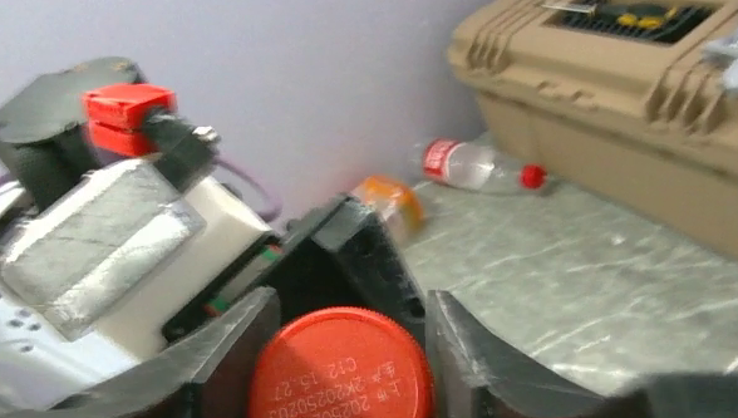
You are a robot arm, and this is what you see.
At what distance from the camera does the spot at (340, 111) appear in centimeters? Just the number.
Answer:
79.5
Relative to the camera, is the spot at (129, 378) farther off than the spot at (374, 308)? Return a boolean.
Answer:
false
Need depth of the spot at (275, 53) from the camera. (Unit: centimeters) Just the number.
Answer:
72.0
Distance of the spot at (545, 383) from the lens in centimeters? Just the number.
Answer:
8.1
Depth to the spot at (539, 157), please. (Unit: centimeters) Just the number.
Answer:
74.2
